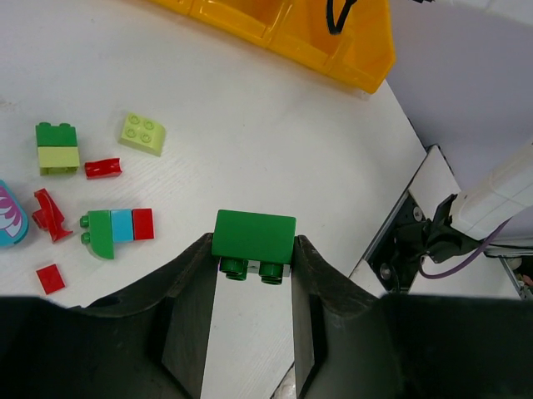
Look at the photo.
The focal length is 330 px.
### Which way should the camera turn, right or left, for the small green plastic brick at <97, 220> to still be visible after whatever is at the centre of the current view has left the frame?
left

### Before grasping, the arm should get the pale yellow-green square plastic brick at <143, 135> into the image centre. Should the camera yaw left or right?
left

